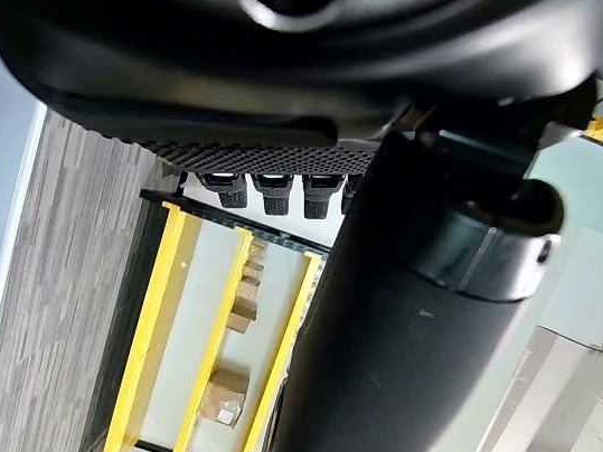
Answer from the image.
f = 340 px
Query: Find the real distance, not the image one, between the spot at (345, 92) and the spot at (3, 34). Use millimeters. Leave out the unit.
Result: 54
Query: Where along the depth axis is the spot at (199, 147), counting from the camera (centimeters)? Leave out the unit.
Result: 8.9
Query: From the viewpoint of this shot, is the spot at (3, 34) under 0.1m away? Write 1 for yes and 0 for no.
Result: 1
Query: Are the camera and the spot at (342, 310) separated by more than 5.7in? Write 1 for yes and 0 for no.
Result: 0
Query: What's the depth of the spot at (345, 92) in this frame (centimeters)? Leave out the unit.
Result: 6.2
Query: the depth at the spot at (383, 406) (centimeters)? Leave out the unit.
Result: 8.0
